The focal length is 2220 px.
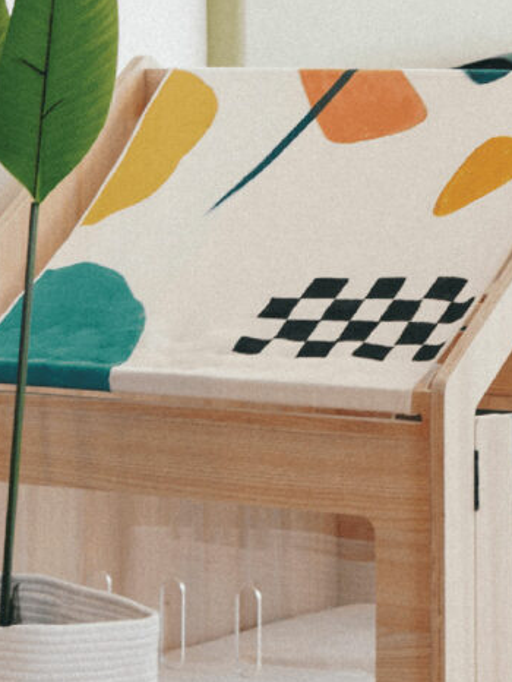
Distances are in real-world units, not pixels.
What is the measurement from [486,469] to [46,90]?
562 mm

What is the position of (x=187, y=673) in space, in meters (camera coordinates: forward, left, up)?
(2.38, 0.07, -0.35)

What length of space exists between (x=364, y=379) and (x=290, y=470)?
125 millimetres

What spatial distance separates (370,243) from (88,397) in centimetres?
34

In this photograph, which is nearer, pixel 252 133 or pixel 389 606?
pixel 389 606

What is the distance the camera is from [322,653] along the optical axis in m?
2.23

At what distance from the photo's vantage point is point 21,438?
230cm

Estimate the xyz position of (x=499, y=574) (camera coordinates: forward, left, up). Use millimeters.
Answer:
(2186, -240, -229)

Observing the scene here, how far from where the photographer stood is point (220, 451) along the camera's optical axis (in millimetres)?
2282

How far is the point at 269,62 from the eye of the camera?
301 centimetres

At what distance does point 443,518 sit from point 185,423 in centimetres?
33

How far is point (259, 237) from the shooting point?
246 centimetres

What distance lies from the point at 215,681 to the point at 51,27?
73 centimetres

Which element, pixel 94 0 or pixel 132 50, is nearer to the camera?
pixel 94 0

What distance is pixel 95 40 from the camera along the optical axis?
2104 millimetres

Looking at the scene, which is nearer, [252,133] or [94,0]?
[94,0]

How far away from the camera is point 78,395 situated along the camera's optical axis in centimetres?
237

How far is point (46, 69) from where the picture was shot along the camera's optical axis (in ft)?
6.88

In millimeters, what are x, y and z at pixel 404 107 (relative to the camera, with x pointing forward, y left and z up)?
(2465, -166, 261)

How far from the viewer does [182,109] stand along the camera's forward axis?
8.56ft

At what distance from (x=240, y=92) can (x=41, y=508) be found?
54 centimetres
